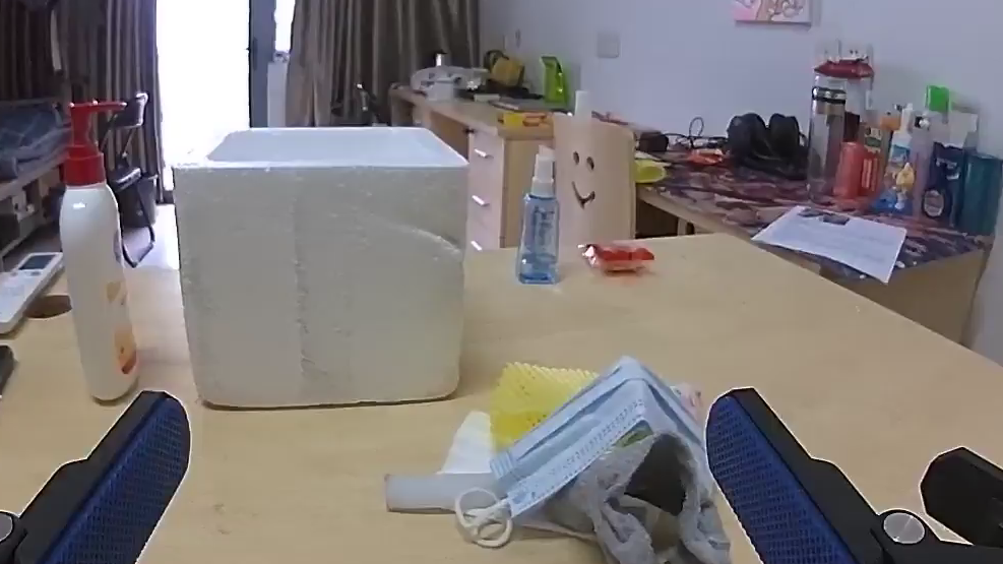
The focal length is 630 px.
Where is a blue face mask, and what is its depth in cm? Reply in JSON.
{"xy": [592, 439], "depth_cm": 26.7}
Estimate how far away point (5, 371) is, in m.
0.376
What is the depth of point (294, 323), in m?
0.374
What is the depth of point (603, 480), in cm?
24.6
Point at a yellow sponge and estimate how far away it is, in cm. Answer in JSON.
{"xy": [531, 387], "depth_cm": 38.7}
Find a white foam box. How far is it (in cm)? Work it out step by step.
Pixel: (321, 266)
Endpoints: (179, 268), (463, 268)
Span in the image = 463 - 179 = 284 px
True span ≈ 17.5 cm
Distance = focal length * true span / span in the image = 630 * 17.5 / 284 = 38.8 cm
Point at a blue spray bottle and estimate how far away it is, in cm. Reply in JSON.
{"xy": [537, 220], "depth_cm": 62.1}
